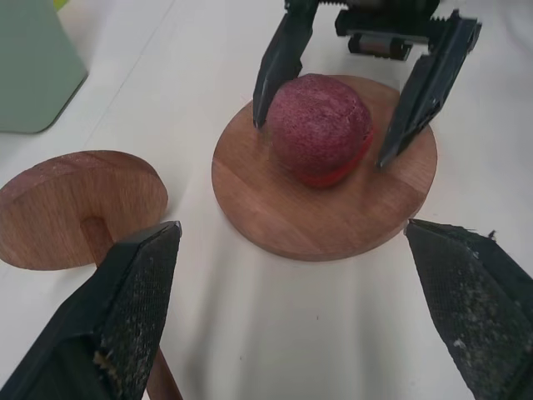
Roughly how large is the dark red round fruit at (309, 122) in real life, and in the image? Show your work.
Actual size ≈ 5.6 cm
Edge pixels: (274, 98), (360, 157)
Size in the image = √((360 - 274)² + (157 - 98)²) = 104 px
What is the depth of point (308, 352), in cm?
16.7
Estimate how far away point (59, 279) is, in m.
0.225
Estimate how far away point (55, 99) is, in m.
0.309
